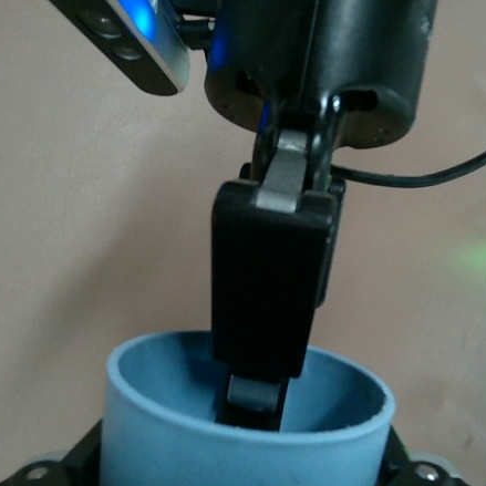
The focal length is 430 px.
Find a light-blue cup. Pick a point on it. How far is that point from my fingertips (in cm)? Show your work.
Where the fingertips would meet: pixel (246, 432), depth ≈ 16.4 cm
Light-blue cup: pixel (179, 471), depth ≈ 9.2 cm
Forward = object depth - fingertip depth = 9.2 - 16.4 = -7.2 cm
Right of the fingertips ≈ -1.0 cm
Down from the fingertips ≈ -1.9 cm
Straight-line distance = √(forward² + right² + down²) = √((-7.2)² + (-1.0)² + (-1.9)²) = 7.5 cm
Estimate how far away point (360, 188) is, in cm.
58.4
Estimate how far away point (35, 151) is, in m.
0.425
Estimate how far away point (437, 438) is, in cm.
60.3
